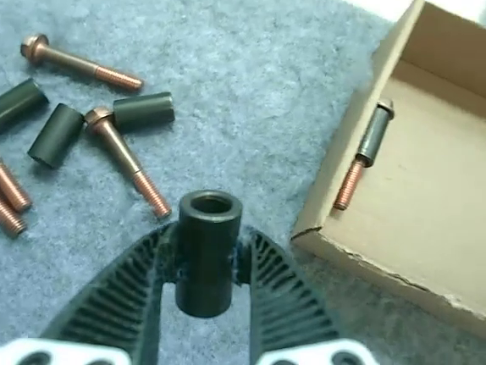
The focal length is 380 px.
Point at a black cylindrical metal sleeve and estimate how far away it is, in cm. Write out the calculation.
Location: (211, 288)
Opposite edges: (197, 317), (212, 190)
Span in the image = √((212 - 197)² + (317 - 190)²) = 128 px
Actual span ≈ 4.0 cm
Distance from the camera = focal length · actual span / span in the image = 380 · 4.0 / 128 = 11.9 cm
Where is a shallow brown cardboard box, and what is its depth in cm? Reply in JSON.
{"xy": [412, 234], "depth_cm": 22.6}
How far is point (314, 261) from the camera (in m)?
0.217
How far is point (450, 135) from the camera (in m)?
0.248
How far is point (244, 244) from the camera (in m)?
0.119
